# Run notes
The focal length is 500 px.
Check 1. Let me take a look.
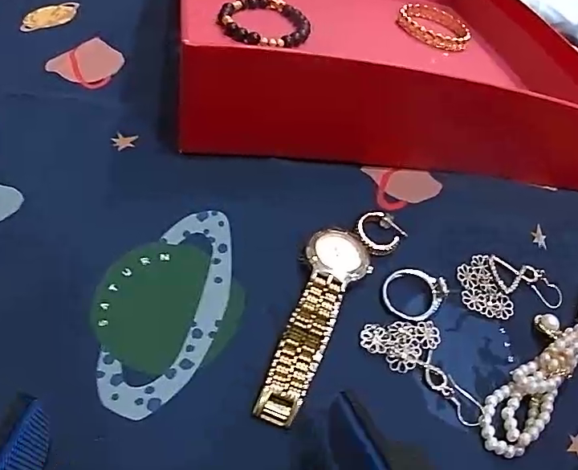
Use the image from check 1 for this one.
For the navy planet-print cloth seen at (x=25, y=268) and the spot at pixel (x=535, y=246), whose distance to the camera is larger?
The spot at pixel (x=535, y=246)
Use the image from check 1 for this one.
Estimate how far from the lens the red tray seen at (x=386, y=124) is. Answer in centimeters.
19.0 centimeters
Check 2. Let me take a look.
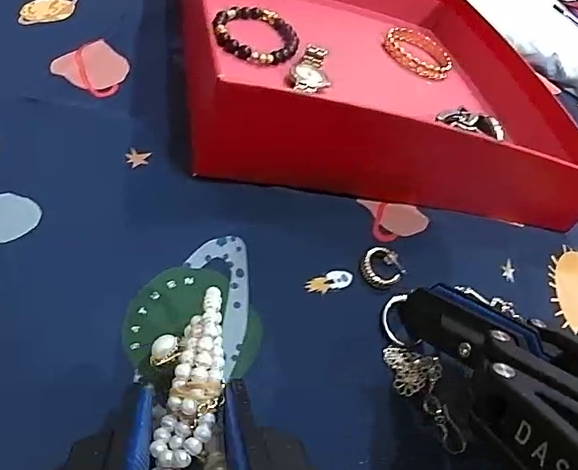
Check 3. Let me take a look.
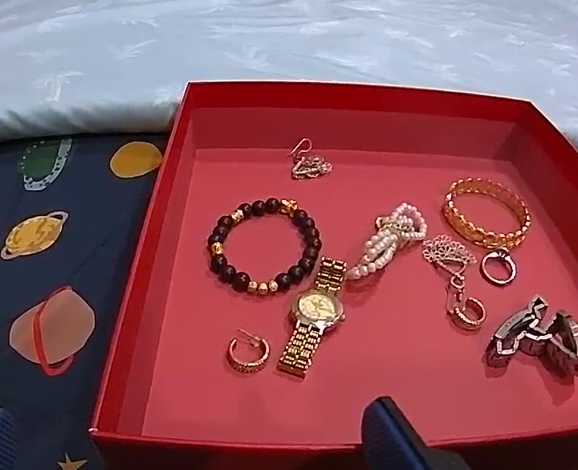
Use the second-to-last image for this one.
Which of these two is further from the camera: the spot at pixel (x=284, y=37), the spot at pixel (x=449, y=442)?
The spot at pixel (x=284, y=37)
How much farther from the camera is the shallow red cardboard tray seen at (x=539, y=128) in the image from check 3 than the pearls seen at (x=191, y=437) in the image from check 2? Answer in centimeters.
19.6 centimeters
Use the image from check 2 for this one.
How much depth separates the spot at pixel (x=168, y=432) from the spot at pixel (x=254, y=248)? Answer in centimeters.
8.2 centimeters
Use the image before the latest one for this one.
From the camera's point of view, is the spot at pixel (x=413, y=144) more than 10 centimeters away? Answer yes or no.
Yes
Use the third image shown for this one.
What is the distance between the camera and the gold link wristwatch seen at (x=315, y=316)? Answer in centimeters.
20.8 centimeters
